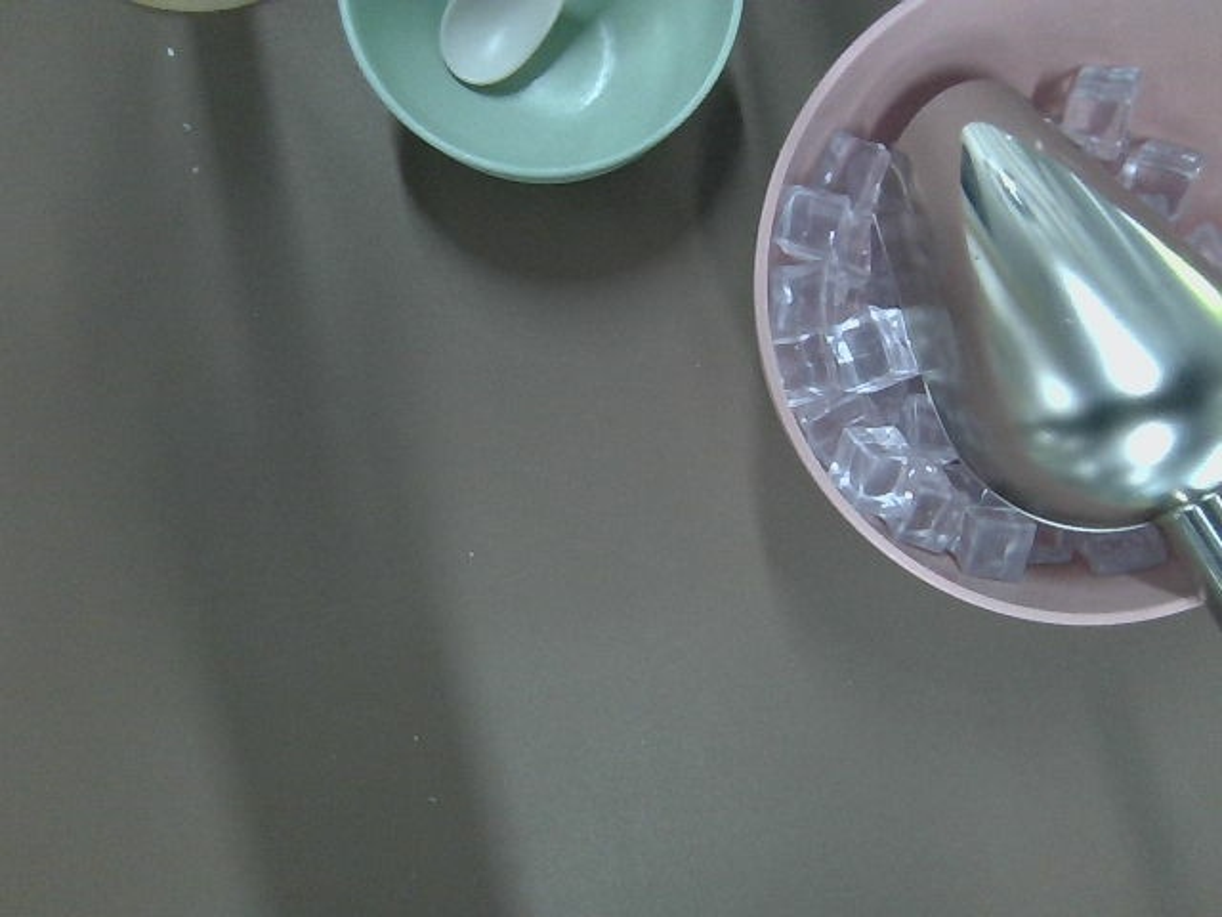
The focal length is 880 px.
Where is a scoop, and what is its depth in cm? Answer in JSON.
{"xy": [489, 37], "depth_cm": 33.9}
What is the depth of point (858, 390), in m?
0.297
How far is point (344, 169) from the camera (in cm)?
34.7
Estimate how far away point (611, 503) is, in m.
0.350
